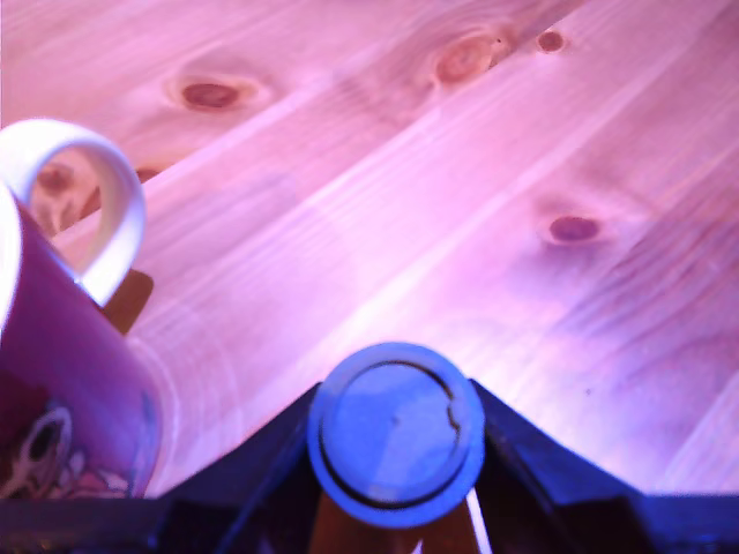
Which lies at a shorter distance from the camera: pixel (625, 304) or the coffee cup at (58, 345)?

The coffee cup at (58, 345)

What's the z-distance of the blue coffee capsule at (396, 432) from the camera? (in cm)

9.6 cm

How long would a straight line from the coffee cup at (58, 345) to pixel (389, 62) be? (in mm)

184 mm

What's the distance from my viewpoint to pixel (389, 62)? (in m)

0.228 m

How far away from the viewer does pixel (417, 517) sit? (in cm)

8.9 cm

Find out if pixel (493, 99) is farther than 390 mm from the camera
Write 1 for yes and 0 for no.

0

